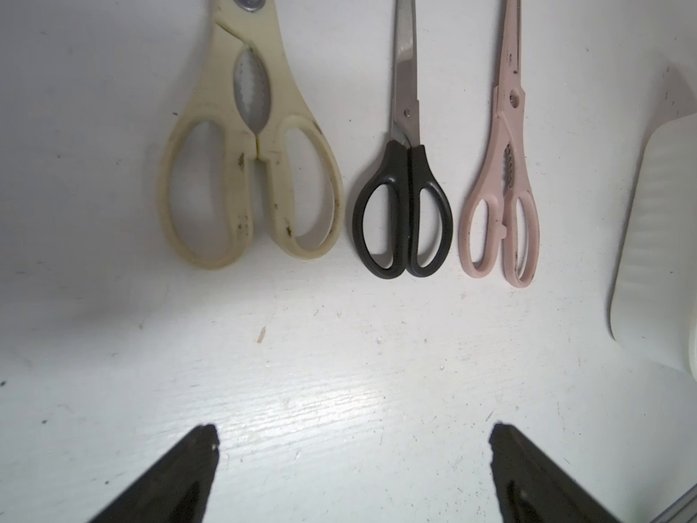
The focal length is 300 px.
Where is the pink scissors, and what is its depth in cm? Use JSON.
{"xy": [503, 187], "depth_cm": 22.1}
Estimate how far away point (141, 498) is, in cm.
6.5
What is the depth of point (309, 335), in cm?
16.5
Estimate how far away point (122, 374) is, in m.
0.129
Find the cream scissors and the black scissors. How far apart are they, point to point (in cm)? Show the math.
Cream scissors: at (244, 19), depth ≈ 13.0 cm
Black scissors: at (403, 174), depth ≈ 17.3 cm
Gap in the image plane ≈ 9.0 cm
Depth gap = 17.3 − 13.0 = 4.3 cm
Total distance = √(gap in the image plane² + depth gap²) = √(9.0² + 4.3²) = 10.0 cm
